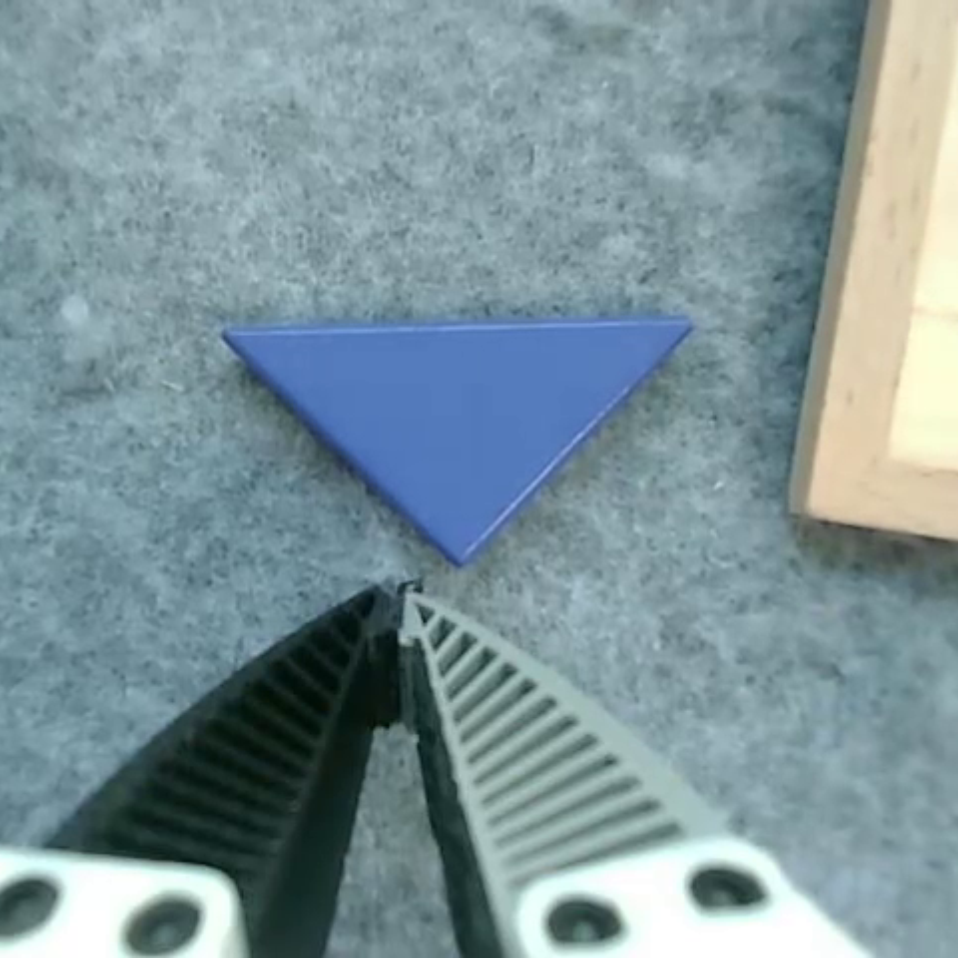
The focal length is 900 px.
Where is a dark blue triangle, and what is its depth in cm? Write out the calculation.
Position in the image: (460, 410)
Opposite edges: (455, 325), (461, 564)
Apparent span = sqrt((461 - 455)^2 + (564 - 325)^2) = 239 px
Physical span: about 3.1 cm
Distance from the camera = focal length * physical span / apparent span = 900 * 3.1 / 239 = 11.7 cm
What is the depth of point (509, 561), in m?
0.13
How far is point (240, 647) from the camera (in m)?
0.13
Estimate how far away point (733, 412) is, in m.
0.12
